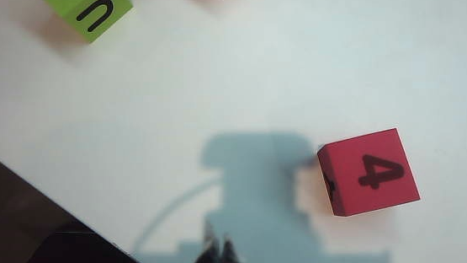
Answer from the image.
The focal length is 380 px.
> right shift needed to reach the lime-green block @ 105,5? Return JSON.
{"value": false}
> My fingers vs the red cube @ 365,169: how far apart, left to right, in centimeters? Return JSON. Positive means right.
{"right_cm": 8}
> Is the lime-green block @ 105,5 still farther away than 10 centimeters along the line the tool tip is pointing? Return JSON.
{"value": true}
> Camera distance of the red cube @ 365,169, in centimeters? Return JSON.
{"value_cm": 26}
